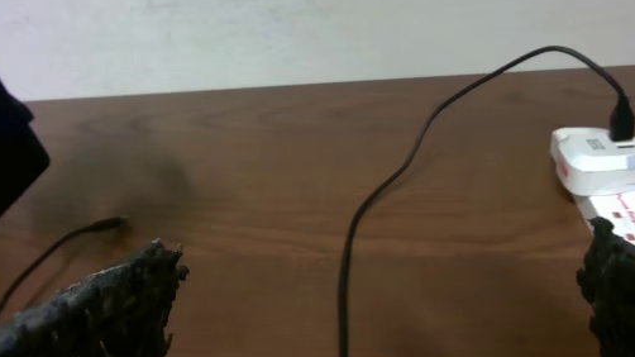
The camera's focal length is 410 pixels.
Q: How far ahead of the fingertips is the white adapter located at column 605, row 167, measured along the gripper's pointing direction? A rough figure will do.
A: Around 20 cm to go.
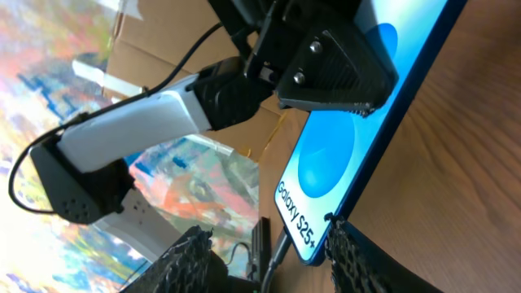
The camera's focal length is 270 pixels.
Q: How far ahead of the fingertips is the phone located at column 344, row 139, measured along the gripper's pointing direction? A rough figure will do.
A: Around 5 cm to go.
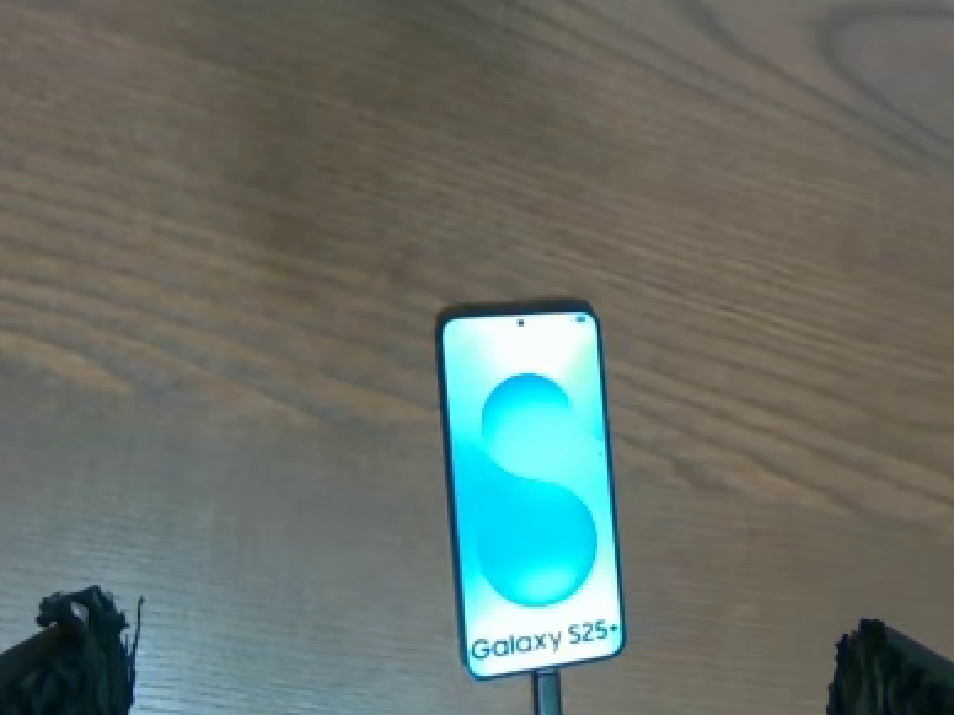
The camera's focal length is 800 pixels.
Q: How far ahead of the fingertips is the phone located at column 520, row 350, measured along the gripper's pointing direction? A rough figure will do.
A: Around 26 cm to go.
